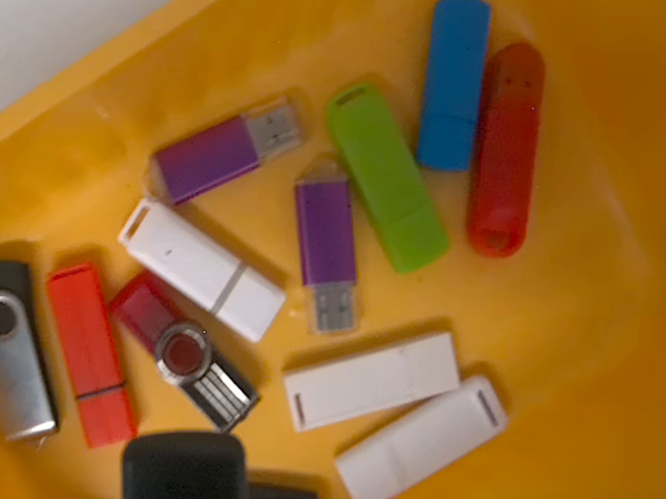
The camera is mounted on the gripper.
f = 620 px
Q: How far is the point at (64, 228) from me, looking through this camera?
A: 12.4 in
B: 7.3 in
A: B
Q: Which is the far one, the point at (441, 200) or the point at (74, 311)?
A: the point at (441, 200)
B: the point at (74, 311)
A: A
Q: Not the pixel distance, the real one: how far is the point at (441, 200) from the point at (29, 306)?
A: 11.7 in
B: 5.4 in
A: B
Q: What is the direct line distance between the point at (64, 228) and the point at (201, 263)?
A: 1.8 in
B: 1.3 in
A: A
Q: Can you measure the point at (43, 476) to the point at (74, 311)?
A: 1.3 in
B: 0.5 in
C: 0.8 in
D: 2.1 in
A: D
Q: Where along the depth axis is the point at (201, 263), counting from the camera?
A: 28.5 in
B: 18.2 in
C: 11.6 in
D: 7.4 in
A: D
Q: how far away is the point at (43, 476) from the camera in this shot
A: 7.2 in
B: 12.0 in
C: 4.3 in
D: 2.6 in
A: A
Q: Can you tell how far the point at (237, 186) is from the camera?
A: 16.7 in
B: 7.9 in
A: B
